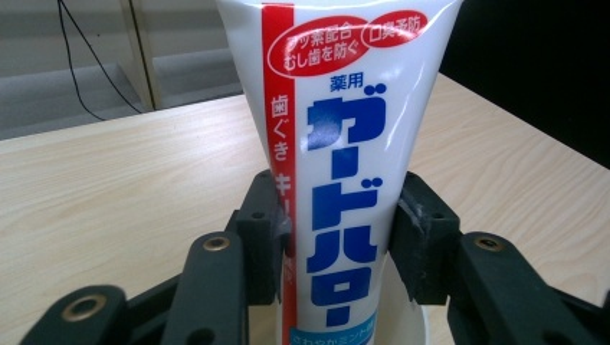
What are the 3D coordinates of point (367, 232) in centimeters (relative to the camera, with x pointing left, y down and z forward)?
(-1.7, 1.6, 8.4)

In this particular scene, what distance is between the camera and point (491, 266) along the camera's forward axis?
63 millimetres

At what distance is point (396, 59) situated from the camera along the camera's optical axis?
0.068 metres

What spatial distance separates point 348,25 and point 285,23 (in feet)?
0.043

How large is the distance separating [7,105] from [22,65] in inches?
9.18

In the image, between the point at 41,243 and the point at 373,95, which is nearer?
the point at 373,95

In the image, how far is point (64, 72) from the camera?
1.137m

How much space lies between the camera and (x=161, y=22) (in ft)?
4.022

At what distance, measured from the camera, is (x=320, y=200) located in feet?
0.261

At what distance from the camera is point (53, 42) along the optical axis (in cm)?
101.6

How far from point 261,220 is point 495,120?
1.496 ft

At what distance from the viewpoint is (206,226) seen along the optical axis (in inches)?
9.49

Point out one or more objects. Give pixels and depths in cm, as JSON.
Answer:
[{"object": "tube", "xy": [346, 144], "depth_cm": 7.5}]

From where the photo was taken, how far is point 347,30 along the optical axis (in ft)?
0.211

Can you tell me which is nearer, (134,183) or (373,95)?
(373,95)

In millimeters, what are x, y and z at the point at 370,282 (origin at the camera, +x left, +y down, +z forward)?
(-19, 32, 91)

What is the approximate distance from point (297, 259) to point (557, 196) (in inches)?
14.18

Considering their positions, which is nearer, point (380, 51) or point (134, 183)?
point (380, 51)
